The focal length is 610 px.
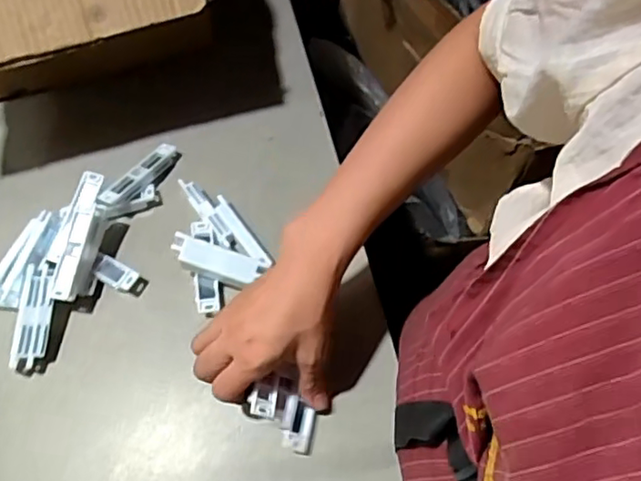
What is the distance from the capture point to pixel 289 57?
70.7cm

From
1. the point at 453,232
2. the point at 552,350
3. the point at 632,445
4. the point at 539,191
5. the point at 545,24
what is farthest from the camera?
the point at 453,232

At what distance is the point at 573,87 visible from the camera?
275 mm

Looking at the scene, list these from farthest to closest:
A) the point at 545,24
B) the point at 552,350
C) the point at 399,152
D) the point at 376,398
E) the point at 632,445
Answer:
1. the point at 376,398
2. the point at 399,152
3. the point at 545,24
4. the point at 552,350
5. the point at 632,445

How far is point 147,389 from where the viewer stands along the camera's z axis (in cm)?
55.7

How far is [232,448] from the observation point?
0.52 meters

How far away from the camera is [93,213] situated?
585 millimetres

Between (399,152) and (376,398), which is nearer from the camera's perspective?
(399,152)

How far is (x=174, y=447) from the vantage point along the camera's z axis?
52.4cm

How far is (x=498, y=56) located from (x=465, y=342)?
0.20 m

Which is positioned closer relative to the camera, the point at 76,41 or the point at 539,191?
the point at 539,191

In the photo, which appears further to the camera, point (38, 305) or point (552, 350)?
point (38, 305)

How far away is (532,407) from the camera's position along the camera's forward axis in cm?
24.9

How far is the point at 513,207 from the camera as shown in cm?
42.2

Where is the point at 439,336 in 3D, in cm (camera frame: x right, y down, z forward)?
(6.7, 5.4, 34.5)

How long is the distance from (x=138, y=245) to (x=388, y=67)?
82.8cm

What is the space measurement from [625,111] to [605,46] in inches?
1.21

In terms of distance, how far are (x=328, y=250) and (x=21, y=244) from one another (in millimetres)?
302

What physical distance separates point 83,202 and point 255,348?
25.1 cm

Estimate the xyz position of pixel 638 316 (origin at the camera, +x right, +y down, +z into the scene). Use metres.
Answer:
(0.118, 0.028, 0.228)

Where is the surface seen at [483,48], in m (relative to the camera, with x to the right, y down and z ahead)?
(0.114, -0.135, 0.432)

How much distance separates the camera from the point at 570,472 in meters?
0.24

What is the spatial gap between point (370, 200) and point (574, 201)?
21.4 centimetres
